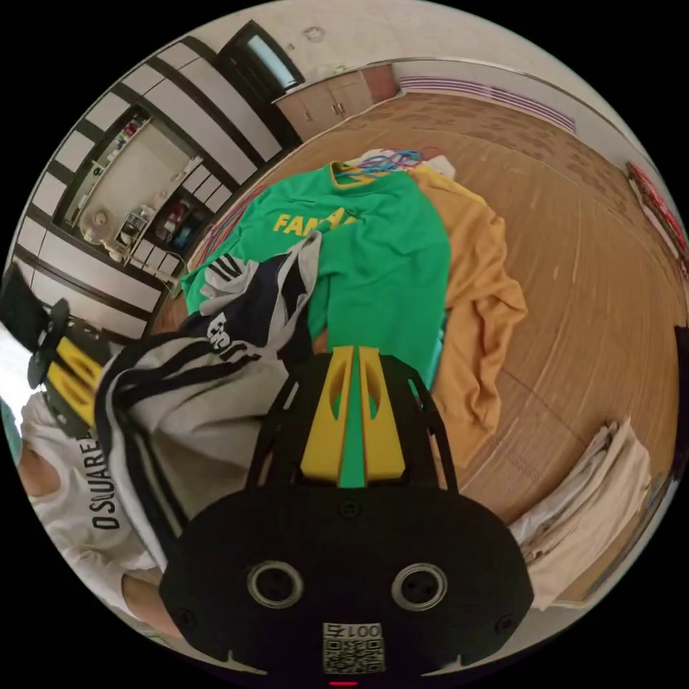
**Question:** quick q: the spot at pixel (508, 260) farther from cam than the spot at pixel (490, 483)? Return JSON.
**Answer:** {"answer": true}

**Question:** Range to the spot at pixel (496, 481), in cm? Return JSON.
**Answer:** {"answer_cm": 21.7}

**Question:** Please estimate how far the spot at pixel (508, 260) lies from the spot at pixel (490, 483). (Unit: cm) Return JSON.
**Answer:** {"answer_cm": 38.4}

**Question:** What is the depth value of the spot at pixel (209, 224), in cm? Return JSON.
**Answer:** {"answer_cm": 215.9}

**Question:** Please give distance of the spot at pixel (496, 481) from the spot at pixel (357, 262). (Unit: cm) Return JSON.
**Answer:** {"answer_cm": 40.0}

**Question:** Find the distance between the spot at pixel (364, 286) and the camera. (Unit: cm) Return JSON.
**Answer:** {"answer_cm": 28.0}

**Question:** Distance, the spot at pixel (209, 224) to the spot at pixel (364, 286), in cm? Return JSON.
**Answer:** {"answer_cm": 323.2}

